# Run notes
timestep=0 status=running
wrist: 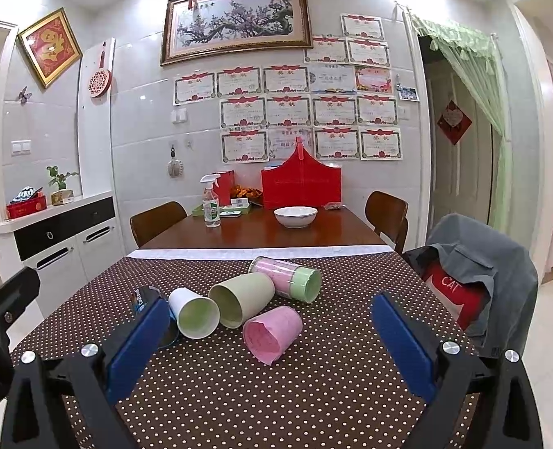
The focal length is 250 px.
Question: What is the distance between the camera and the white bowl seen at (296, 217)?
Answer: 36.5 inches

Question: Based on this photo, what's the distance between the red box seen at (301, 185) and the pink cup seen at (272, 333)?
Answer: 41.2 inches

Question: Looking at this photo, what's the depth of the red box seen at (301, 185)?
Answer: 50.9 inches

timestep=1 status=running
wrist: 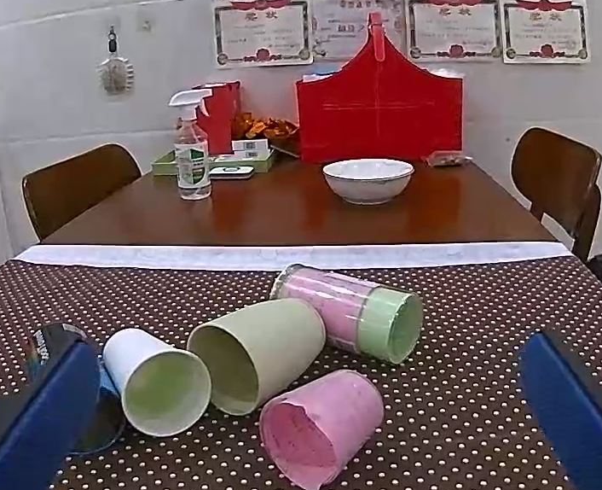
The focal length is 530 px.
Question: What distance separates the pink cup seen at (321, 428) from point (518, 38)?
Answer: 54.3 inches

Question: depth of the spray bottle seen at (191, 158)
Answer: 40.1 inches

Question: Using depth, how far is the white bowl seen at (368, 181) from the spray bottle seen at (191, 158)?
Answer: 14.0 inches

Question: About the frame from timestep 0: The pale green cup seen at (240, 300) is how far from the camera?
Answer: 14.7 inches

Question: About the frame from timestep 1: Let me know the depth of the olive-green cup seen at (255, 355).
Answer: 15.2 inches

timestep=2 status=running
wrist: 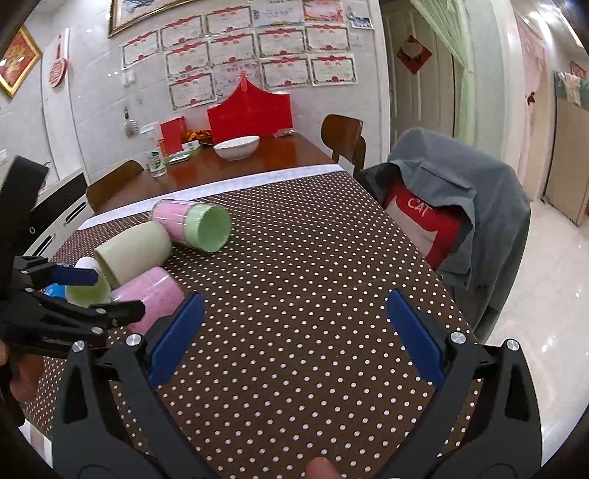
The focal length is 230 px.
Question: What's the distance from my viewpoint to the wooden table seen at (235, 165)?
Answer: 26.6 inches

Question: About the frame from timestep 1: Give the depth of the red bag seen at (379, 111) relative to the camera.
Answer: 49.4 inches

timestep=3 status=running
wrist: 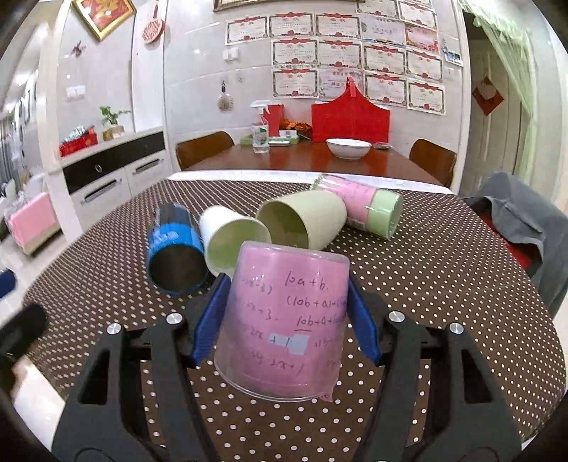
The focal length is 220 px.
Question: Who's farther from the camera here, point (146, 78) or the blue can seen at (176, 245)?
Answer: Point (146, 78)

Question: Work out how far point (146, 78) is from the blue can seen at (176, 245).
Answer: 69.9 inches

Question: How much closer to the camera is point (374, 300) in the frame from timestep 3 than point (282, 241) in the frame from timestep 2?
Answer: 9.1 inches

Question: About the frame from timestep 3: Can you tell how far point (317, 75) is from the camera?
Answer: 42.6 inches

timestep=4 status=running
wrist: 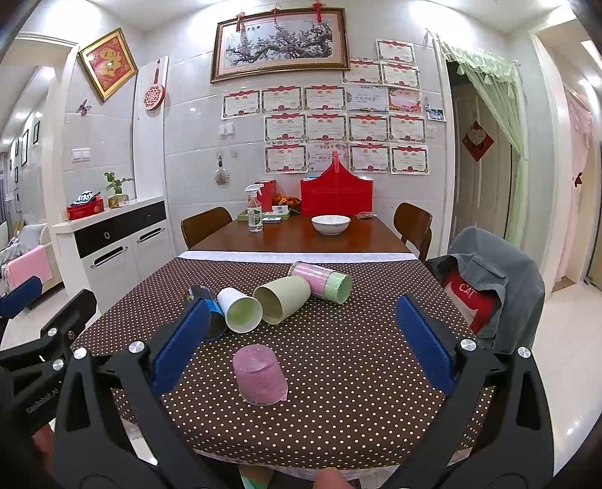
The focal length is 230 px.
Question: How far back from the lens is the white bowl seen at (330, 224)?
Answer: 37.1 inches

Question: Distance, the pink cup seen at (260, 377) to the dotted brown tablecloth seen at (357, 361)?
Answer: 6.6 inches

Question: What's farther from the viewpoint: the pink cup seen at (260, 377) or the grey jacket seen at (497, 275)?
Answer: The grey jacket

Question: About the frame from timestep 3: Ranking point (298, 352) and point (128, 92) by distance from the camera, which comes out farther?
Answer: Point (128, 92)

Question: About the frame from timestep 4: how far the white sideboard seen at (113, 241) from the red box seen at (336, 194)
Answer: 54.7 inches

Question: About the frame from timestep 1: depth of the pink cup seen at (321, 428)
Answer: 12.7 inches

